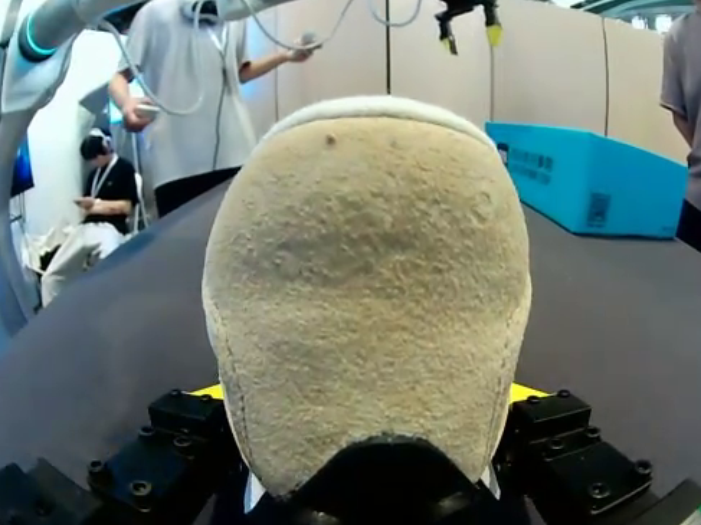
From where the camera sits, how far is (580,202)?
1.016ft

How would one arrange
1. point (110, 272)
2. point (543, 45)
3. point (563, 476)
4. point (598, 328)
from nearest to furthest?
point (563, 476) → point (598, 328) → point (110, 272) → point (543, 45)

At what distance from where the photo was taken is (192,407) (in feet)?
0.236

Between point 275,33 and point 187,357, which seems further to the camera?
point 275,33

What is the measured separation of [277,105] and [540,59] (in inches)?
68.00

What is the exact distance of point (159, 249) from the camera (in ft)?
1.080

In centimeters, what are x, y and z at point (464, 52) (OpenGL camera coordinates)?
(63.6, 123.4, -136.4)

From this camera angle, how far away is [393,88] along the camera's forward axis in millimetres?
1418

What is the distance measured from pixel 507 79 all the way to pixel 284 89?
1.412 metres

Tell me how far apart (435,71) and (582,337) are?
1.682 meters

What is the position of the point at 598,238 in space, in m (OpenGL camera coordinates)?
(0.336, 0.036, -0.312)

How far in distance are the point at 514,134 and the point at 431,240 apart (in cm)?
55.6

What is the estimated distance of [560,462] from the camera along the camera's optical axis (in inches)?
1.83

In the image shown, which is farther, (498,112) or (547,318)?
(498,112)

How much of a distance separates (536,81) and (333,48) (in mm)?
1258

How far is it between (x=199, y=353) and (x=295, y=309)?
0.151 meters

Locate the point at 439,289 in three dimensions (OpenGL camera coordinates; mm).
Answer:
(15, -5, -49)

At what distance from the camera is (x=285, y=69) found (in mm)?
1607

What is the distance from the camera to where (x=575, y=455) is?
0.047 meters

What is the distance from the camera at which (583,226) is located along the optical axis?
0.318 m

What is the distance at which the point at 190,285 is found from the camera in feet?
0.800

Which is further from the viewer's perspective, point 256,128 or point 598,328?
point 256,128

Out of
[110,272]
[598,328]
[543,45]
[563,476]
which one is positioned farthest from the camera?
[543,45]
